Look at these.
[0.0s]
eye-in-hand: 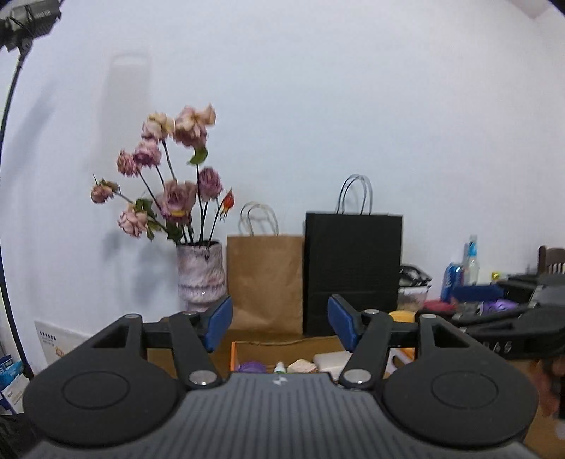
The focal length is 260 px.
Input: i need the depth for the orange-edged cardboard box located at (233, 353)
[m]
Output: The depth is 0.443 m.
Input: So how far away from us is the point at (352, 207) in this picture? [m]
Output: That's 0.743 m.
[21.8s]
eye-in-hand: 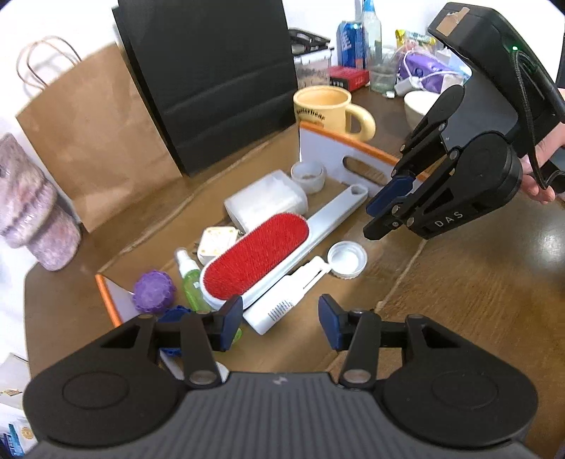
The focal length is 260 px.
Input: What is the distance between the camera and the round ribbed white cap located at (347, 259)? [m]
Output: Roughly 0.269 m from the viewpoint.
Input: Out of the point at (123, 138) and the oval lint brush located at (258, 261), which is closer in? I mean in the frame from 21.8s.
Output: Going with the oval lint brush located at (258, 261).
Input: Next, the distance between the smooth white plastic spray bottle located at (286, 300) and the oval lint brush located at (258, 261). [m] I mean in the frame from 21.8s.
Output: I get 0.044 m.
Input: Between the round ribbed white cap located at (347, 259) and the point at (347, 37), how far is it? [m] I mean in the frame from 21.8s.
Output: About 0.585 m, straight-line.
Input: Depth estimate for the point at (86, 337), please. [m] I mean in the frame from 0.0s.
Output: Maybe 0.766 m.
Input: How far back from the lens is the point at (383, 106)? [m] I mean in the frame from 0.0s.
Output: Roughly 0.709 m from the viewpoint.
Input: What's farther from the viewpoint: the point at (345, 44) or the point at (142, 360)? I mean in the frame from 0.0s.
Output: The farther one is the point at (345, 44).
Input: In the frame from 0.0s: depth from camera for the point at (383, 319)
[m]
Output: Roughly 0.098 m from the viewpoint.
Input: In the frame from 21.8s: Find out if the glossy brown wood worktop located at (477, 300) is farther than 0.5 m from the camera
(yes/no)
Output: no
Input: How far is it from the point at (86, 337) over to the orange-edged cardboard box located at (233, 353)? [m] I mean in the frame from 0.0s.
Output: About 0.771 m, straight-line.
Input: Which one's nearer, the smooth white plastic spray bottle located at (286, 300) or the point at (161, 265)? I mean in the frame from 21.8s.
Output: The smooth white plastic spray bottle located at (286, 300) is nearer.
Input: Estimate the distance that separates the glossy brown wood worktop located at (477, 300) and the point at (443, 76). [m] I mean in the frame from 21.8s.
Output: They're about 0.480 m apart.
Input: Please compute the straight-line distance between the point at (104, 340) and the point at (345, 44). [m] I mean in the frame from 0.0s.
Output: About 0.942 m, straight-line.
